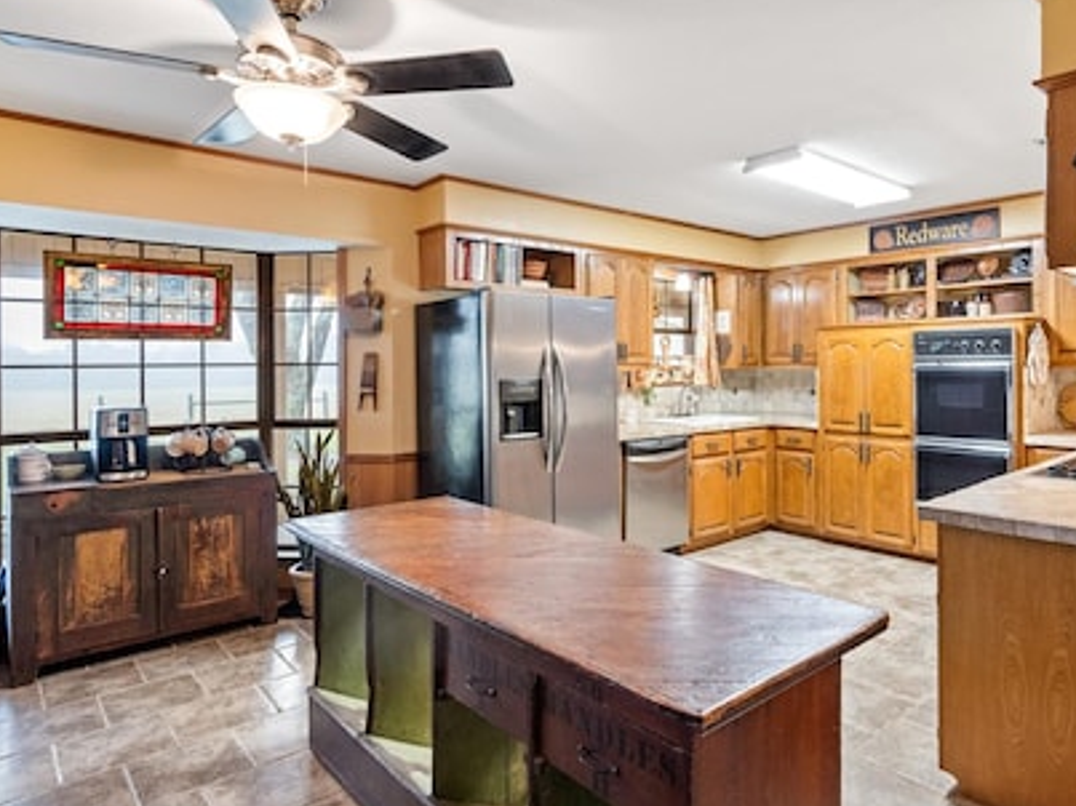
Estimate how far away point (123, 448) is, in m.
3.531
